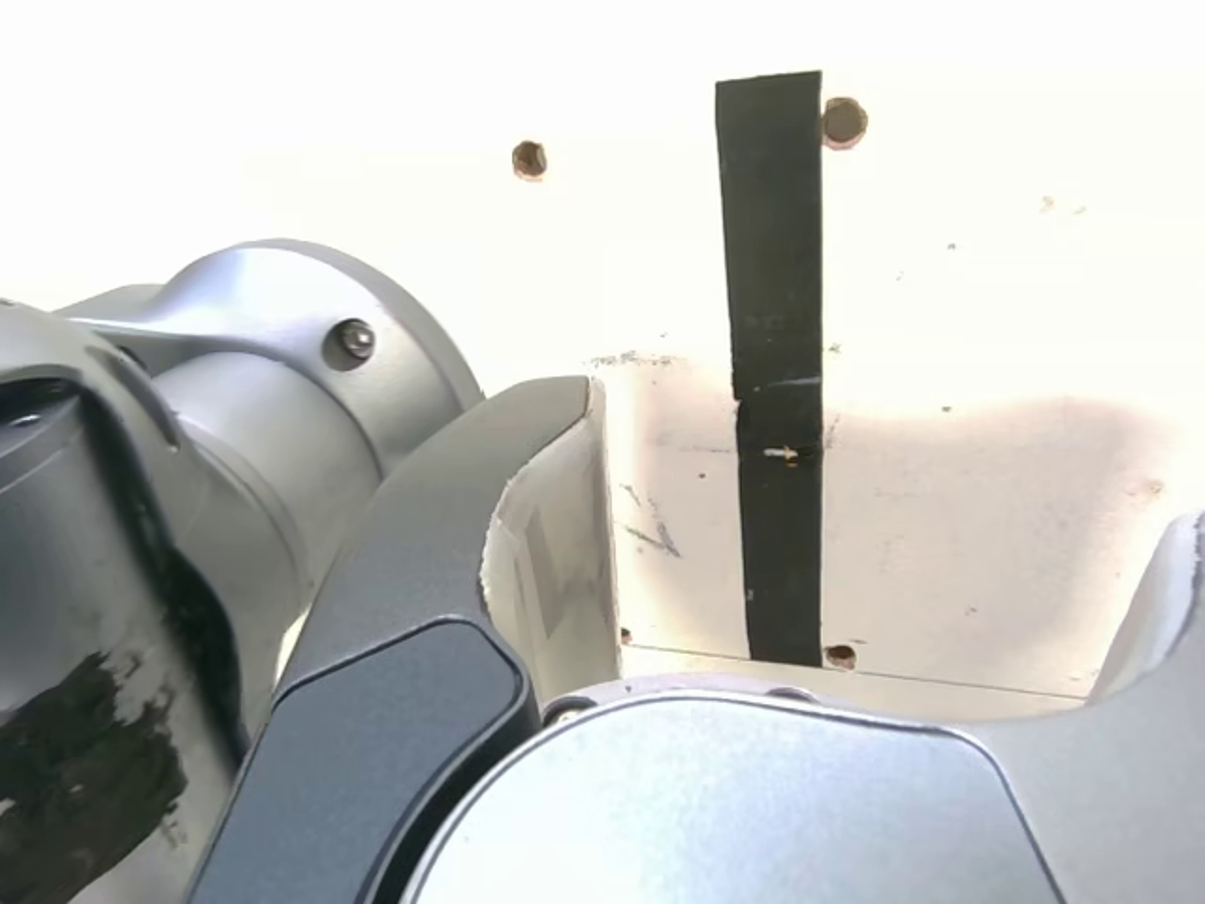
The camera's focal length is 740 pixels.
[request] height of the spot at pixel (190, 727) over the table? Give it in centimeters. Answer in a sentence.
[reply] Its height is 9.2 cm.
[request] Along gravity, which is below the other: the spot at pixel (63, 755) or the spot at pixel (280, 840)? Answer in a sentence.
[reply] It's the spot at pixel (63, 755).
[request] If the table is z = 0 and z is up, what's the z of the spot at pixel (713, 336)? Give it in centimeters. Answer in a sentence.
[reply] Its height is 0.0 cm.
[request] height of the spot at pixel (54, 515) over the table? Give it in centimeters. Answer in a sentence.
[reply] Its height is 9.7 cm.
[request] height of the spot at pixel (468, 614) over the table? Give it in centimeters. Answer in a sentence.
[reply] Its height is 10.8 cm.
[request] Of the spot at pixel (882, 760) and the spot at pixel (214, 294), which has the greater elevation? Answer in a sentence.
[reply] The spot at pixel (882, 760) is higher.
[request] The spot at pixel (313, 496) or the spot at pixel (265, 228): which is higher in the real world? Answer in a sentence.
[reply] It's the spot at pixel (313, 496).
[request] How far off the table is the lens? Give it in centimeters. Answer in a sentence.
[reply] The camera is at 15.8 cm.
